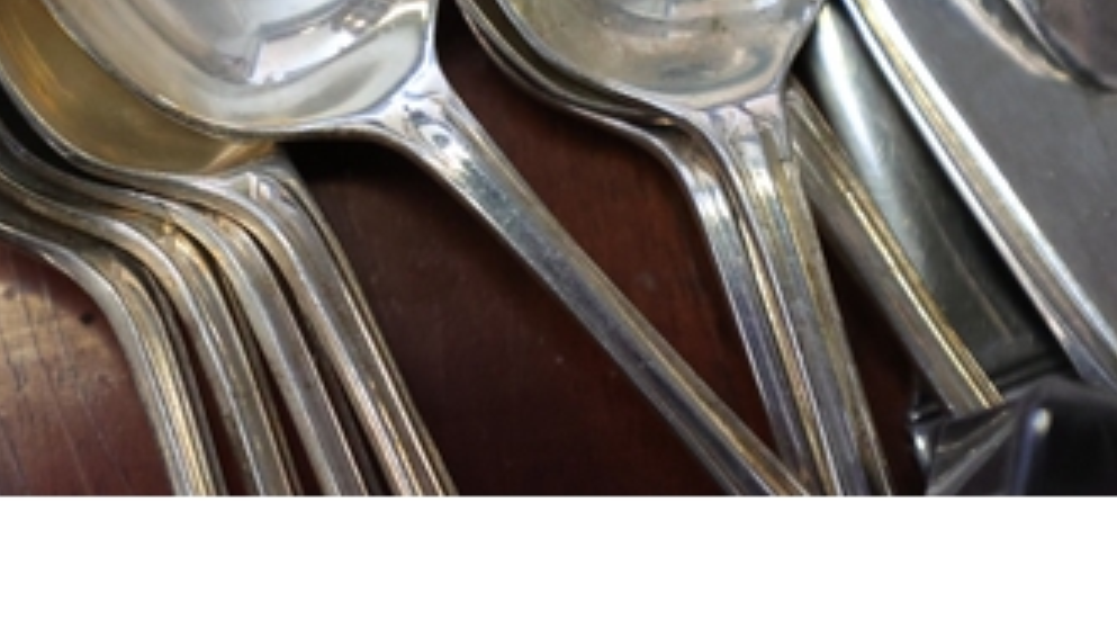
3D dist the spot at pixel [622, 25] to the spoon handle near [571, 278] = 2.9cm
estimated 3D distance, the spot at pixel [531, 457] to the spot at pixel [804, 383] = 3.1cm
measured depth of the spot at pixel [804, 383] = 25.1cm
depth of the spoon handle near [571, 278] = 25.6cm
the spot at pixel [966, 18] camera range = 26.9cm
